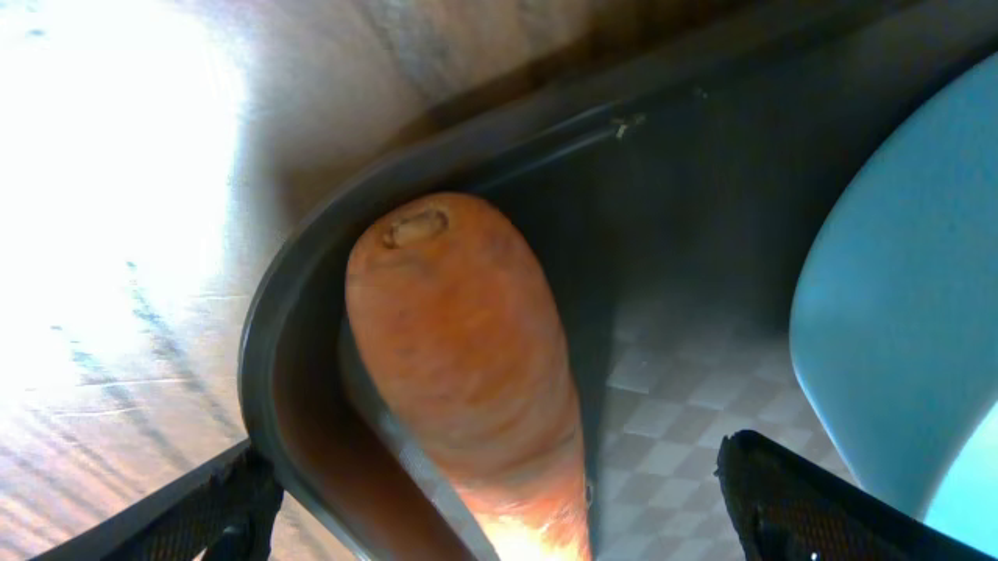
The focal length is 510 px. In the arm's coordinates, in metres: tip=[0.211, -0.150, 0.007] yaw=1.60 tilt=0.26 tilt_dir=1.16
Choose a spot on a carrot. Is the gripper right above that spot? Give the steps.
Carrot: pixel (460, 366)
Going straight down, the gripper lands at: (480, 393)
Offset right in the image: about -0.006 m
Offset up in the image: about 0.027 m
Image right, in the arm's axes = (cos(yaw), sin(yaw)) = (cos(1.60), sin(1.60)) = (-0.029, 1.000)
Image up, in the arm's axes = (-sin(yaw), cos(yaw)) = (-1.000, -0.029)
Move = offset right * image right + offset up * image up = -0.006 * (-0.029, 1.000) + 0.027 * (-1.000, -0.029) = (-0.027, -0.007) m
New position = tip + move = (0.211, -0.150) + (-0.027, -0.007) = (0.184, -0.157) m
Length of the move = sqrt((-0.027)^2 + (-0.007)^2) = 0.028 m
Lined up (within 0.02 m)? 0.028 >= 0.02, so no
